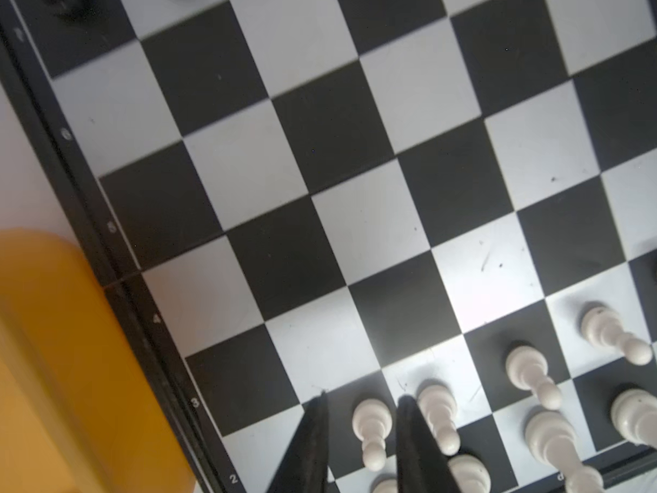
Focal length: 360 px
Would you say the spot at column 37, row 383 or the spot at column 241, row 117 is farther from the camera?
=> the spot at column 241, row 117
How far do you reckon the spot at column 238, row 211 is from the spot at column 424, row 68?
=> 8.6 centimetres
what is distance of the spot at column 238, row 211 to the camera
=> 14.3 centimetres
Estimate how far from the lens the spot at column 424, row 68 is.
=> 12.8 centimetres
So how far away from us is the spot at column 133, row 198 in this picture?
=> 14.5 centimetres
Can you tell how far the spot at column 79, row 287 is from the camera?
=> 14.5 centimetres
